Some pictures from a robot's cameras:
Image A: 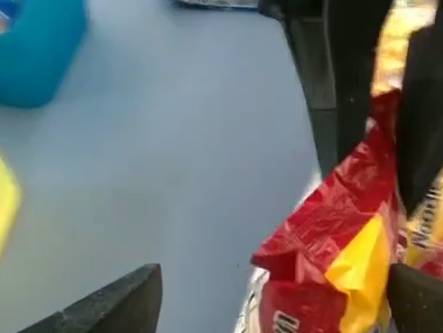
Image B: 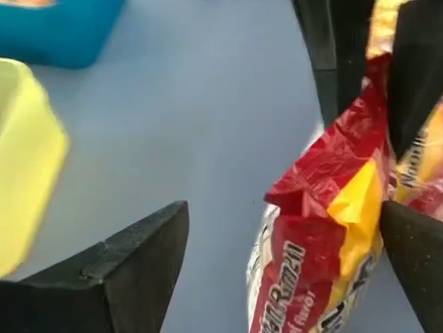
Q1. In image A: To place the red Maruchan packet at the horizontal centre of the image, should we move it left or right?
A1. left

